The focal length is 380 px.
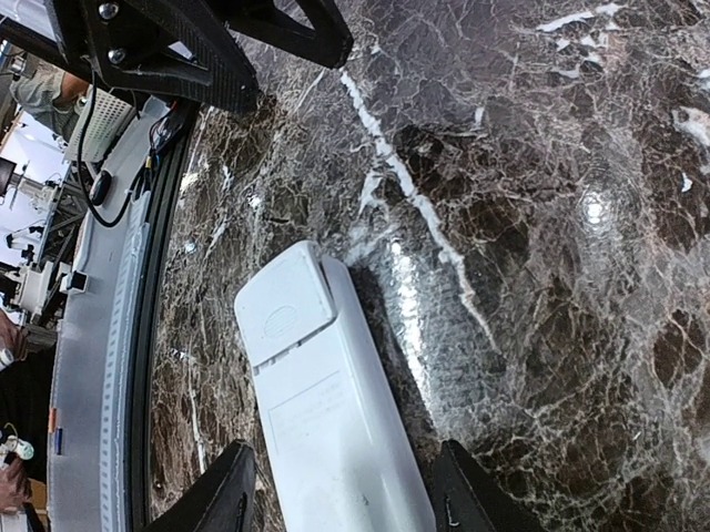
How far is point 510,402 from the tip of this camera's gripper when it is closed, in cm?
4.9

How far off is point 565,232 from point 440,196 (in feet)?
0.160

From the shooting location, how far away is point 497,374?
103 millimetres

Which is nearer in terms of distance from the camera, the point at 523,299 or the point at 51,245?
the point at 523,299

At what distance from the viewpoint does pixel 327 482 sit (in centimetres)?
10.8

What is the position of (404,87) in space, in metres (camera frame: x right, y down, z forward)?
(0.029, -0.086, 0.167)

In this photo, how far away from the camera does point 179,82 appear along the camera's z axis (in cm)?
10.7

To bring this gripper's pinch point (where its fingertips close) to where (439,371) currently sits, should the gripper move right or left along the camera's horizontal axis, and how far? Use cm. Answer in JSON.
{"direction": "right", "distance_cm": 3.0}

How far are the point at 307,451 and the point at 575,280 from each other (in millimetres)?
100

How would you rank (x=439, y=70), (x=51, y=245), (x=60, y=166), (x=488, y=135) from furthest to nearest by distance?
(x=60, y=166) → (x=51, y=245) → (x=439, y=70) → (x=488, y=135)

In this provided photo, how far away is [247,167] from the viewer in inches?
9.53

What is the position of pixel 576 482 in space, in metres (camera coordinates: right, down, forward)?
(0.062, 0.058, 0.077)

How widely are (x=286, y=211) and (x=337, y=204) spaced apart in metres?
0.037

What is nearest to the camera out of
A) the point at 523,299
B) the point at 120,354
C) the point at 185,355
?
the point at 523,299

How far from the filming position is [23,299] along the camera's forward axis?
2.433 ft

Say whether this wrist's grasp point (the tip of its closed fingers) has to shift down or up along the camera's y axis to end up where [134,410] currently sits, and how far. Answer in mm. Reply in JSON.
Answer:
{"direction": "down", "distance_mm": 63}

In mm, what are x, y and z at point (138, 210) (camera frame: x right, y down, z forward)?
(-234, -65, 385)

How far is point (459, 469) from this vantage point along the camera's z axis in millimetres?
76

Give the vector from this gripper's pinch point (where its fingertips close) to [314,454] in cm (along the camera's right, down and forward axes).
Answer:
(-1.0, 1.0, 2.1)

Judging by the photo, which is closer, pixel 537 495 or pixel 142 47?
pixel 537 495

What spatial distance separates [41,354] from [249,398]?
3.134 feet

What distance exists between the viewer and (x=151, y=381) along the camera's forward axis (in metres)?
0.250

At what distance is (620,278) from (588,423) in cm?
4.1

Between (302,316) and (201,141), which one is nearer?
(302,316)

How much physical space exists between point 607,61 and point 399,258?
11.1cm

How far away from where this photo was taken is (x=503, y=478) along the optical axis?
9.1 cm

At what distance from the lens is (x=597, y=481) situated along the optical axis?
7.4cm
